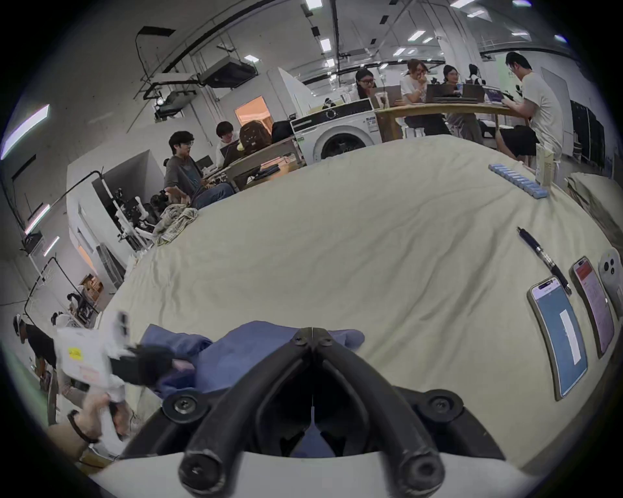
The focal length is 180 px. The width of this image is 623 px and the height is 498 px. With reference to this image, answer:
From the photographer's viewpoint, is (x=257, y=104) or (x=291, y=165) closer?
(x=291, y=165)

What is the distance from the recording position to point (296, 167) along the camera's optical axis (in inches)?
61.65

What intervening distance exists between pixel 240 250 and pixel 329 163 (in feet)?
1.999

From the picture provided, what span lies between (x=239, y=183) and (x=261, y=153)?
657mm

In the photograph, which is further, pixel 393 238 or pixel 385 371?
pixel 393 238

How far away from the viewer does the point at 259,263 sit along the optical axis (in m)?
0.357

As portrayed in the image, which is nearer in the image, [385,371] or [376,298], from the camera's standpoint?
[385,371]

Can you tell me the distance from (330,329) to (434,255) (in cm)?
17.1

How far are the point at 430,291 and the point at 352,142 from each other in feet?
4.200

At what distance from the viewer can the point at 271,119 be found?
16.135 ft

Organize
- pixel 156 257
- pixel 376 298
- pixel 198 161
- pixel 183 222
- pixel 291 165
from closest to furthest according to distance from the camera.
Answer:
1. pixel 376 298
2. pixel 156 257
3. pixel 183 222
4. pixel 291 165
5. pixel 198 161

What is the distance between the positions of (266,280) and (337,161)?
0.680 m

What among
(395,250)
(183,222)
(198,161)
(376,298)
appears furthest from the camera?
(198,161)

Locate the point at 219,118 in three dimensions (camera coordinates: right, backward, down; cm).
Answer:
(-300.0, -456.1, -430.2)

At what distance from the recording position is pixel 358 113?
0.995 metres

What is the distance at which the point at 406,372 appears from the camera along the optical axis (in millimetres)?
134

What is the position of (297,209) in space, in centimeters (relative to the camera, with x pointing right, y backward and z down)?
(-3.7, -49.1, -10.7)

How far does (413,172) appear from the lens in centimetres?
43.4

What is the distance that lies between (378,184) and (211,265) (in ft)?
1.570

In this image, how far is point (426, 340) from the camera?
0.148 metres

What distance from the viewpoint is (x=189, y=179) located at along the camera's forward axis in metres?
1.433

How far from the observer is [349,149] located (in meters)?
1.204

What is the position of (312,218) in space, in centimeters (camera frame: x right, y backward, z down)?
(0.3, -42.0, -7.0)
